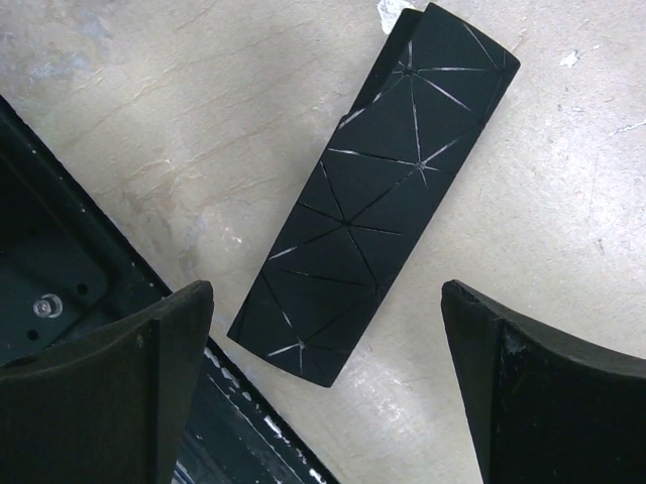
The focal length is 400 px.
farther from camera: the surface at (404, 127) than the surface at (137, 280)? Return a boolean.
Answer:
False
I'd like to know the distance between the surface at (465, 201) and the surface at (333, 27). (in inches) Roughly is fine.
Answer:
4 inches
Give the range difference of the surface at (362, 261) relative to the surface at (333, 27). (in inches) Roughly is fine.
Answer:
-1 inch
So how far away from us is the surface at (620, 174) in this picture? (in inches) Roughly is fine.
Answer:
7 inches
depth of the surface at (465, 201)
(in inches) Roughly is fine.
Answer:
8 inches
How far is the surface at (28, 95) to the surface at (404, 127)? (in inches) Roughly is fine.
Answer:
8 inches
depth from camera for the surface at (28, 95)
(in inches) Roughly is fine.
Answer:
8 inches
